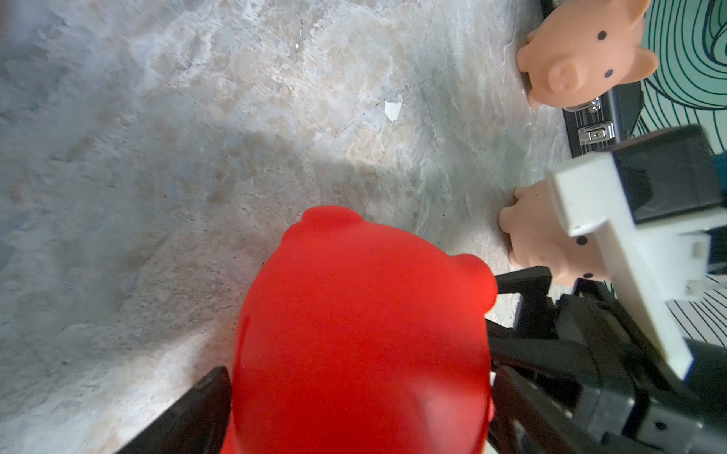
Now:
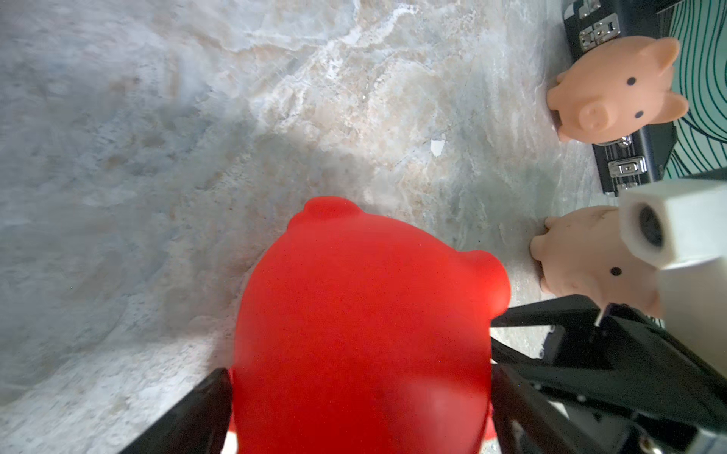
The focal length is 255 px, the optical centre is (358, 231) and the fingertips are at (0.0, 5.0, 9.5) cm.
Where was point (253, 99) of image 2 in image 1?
[134, 40]
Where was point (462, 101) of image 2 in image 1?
[422, 57]
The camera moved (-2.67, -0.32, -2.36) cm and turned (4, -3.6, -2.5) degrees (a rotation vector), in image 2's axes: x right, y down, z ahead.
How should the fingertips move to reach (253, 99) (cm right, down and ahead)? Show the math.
In image 1: (134, 40)
Lens distortion: small
With the camera's turn undone = (134, 40) rotated by (-4, 3.6, 2.5) degrees = (178, 66)
Shift in x = 178 - 253 = -75 px
Pixels from centre = 178 - 358 = -180 px
Depth = (focal length * move right - pixels from centre * move ahead) / shift = (255 * (-2.67) - (-180) * (-2.36)) / (-75) = (-680.85 - 424.8) / (-75) = -1105.65 / (-75) = 14.7 cm
Right of the camera: about -6.1 cm
Down from the camera: about -7.2 cm
From the fingertips = (right, down, depth) - fingertips = (-6.1, -7.2, 14.7) - (0.0, 5.0, 9.5) = (-6.1, -12.2, 5.2) cm
If I closed now, would that point be between the fingertips? no
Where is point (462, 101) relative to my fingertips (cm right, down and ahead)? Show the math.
In image 1: (422, 57)
Lens distortion: small
With the camera's turn undone = (422, 57) rotated by (-4, 3.6, 2.5) degrees = (443, 82)
Shift in x = 443 - 462 = -19 px
Pixels from centre = 443 - 358 = 85 px
Depth = (focal length * move right - pixels from centre * move ahead) / shift = (255 * (-2.67) - 85 * (-2.36)) / (-19) = (-680.85 - (-200.6)) / (-19) = -480.25 / (-19) = 25.3 cm
Right of the camera: about 10.4 cm
Down from the camera: about -12.1 cm
From the fingertips = (right, down, depth) - fingertips = (10.4, -12.1, 25.3) - (0.0, 5.0, 9.5) = (10.4, -17.1, 15.8) cm
If I closed now, would that point be between the fingertips? no
